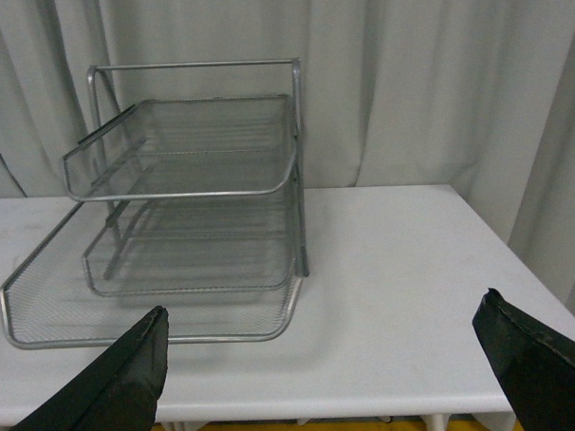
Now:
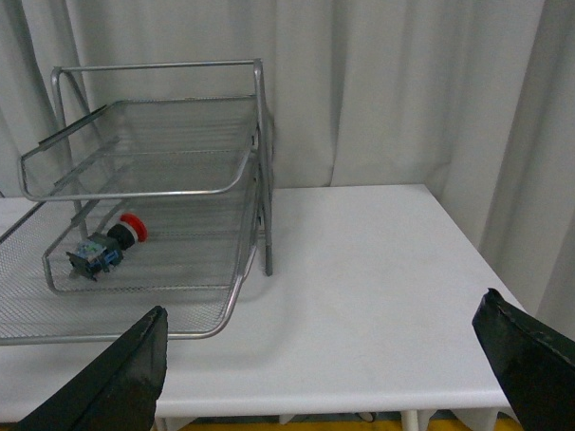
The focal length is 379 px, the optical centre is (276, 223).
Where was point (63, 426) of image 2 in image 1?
on the gripper
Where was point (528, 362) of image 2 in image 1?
on the gripper
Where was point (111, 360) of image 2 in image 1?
on the gripper
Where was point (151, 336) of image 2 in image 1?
on the gripper
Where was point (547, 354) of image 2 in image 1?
on the gripper
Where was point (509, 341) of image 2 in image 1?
on the gripper
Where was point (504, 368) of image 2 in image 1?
on the gripper
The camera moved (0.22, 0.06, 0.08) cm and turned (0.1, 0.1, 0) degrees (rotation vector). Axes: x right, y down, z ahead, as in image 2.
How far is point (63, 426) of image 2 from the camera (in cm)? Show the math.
In image 1: it moves with the camera, so can't triangulate
Depth: about 6.2 cm
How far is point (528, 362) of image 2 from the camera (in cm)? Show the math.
In image 1: it moves with the camera, so can't triangulate
Depth: about 8.1 cm
